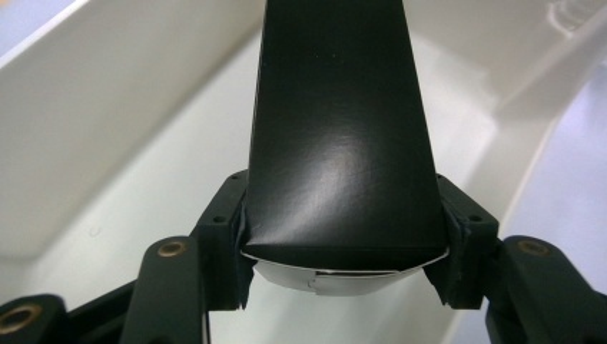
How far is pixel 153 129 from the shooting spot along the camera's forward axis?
197 mm

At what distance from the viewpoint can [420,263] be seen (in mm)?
77

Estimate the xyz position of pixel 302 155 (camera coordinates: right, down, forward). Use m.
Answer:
(0.000, -0.005, 0.087)

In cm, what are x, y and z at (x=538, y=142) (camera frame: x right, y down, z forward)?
(12.8, -1.6, 16.7)

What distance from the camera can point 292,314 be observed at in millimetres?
163

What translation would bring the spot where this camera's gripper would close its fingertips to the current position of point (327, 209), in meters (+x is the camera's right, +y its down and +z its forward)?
(-0.004, 0.002, -0.033)

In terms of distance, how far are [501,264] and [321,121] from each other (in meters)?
0.057

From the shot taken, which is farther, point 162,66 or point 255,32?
point 255,32

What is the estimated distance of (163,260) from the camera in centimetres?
6.5

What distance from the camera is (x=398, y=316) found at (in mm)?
161

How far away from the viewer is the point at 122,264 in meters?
0.172

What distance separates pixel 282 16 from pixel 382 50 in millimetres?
40

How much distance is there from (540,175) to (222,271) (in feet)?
0.654

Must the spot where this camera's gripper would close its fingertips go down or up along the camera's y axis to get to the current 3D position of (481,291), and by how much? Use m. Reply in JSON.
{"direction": "down", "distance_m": 0.021}

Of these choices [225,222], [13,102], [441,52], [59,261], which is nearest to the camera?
[225,222]

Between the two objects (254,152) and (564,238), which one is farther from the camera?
(564,238)

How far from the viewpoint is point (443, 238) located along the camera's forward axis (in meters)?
0.076

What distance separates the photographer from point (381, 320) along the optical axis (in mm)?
161

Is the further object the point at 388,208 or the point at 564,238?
the point at 564,238

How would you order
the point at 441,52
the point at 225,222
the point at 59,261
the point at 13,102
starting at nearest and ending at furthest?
the point at 225,222, the point at 13,102, the point at 59,261, the point at 441,52

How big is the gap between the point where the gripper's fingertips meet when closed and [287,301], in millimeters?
82

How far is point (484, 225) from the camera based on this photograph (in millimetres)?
71

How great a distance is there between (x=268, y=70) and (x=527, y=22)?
0.157m

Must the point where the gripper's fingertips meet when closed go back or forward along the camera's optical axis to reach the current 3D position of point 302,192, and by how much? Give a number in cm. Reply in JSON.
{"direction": "back", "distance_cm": 3.1}

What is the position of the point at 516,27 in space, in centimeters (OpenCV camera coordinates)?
(12.0, -8.1, 17.4)

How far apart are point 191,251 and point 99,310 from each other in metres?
0.020
